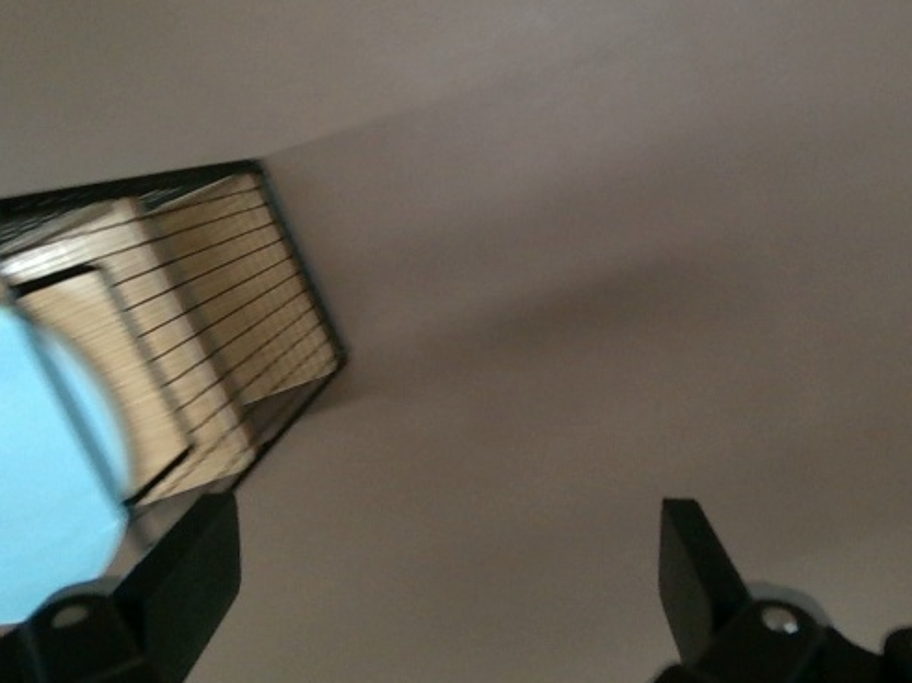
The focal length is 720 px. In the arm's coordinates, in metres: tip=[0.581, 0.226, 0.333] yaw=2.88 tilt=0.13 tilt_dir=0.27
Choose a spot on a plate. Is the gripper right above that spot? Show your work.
Plate: at (13, 502)
Where the gripper would land: (540, 250)
Offset right in the picture ~ -0.256 m
Offset up in the picture ~ -0.096 m
Picture right, in the arm's axes = (cos(yaw), sin(yaw)) = (cos(2.88), sin(2.88)) = (-0.966, 0.259)
Picture up, in the arm's axes = (-sin(yaw), cos(yaw)) = (-0.259, -0.966)
Move = offset right * picture right + offset up * picture up = -0.256 * (-0.966, 0.259) + (-0.096) * (-0.259, -0.966) = (0.272, 0.026) m
Goal = tip + move = (0.581, 0.226) + (0.272, 0.026) = (0.853, 0.252) m
Length of the move = sqrt(0.272**2 + 0.026**2) = 0.273 m
Lined up (within 0.02 m)? 0.273 >= 0.02, so no
